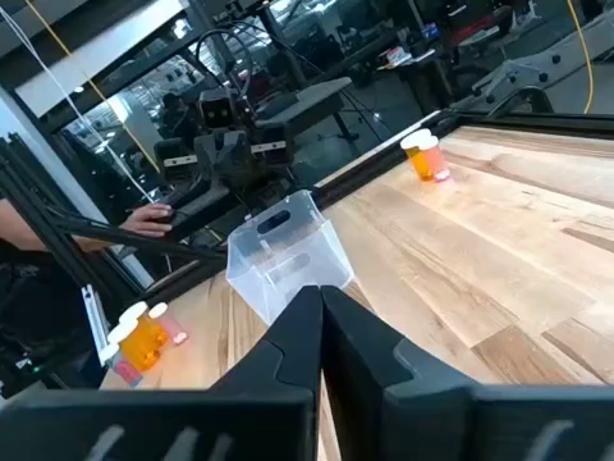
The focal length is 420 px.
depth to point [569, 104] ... 2.8 metres.
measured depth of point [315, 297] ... 0.1 metres.
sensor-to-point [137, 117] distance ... 3.5 metres.
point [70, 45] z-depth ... 3.2 metres.
